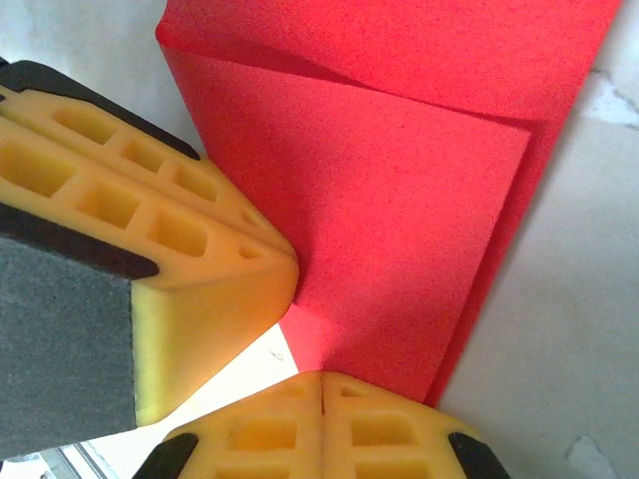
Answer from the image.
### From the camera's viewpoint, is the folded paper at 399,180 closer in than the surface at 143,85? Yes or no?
Yes

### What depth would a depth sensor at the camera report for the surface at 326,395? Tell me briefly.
That's 7.7 cm.

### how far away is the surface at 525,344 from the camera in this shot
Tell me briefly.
Its depth is about 6.4 cm.

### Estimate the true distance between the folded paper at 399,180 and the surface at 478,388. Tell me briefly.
Roughly 4.0 cm in a straight line.

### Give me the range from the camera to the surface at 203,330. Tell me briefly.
The surface at 203,330 sits about 6.8 cm away.

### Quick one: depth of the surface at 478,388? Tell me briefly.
Estimated at 7.1 cm.

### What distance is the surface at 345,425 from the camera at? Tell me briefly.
About 6.7 cm from the camera.

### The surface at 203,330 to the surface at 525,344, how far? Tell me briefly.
It comes to 5.4 cm.

